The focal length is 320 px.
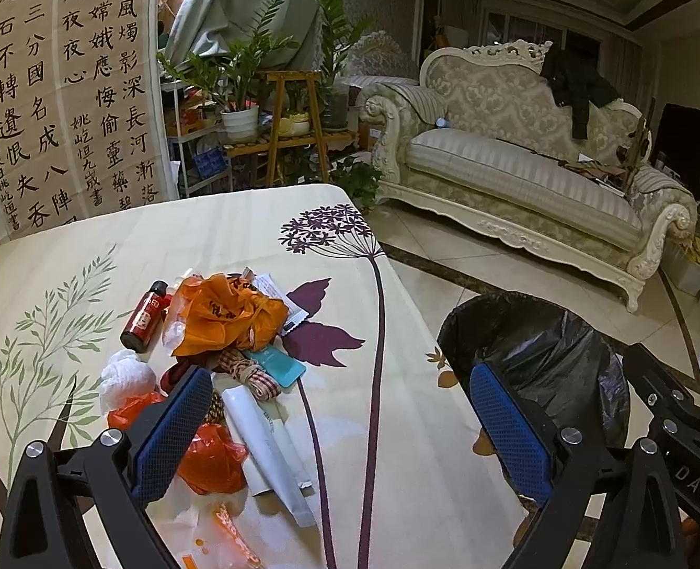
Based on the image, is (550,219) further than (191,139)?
Yes

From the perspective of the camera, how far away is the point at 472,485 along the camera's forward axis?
0.506 feet

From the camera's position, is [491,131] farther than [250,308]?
Yes

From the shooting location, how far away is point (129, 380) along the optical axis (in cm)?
16.1

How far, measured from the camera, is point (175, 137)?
41.84 inches

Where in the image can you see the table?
(49,263)

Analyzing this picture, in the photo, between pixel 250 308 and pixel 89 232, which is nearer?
pixel 250 308

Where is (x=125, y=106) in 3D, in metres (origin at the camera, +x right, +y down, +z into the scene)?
(-0.690, -0.549, 0.693)

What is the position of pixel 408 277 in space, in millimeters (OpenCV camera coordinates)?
(242, -27, 1313)

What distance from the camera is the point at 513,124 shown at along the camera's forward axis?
1593 mm

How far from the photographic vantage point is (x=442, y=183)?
1473mm

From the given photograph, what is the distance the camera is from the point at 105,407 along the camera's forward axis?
150 mm

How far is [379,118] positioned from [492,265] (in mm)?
913

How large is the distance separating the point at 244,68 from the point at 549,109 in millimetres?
1681

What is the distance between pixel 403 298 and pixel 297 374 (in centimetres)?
11.7

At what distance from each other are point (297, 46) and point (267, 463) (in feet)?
4.755

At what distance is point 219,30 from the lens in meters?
0.938

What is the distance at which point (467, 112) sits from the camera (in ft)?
5.596
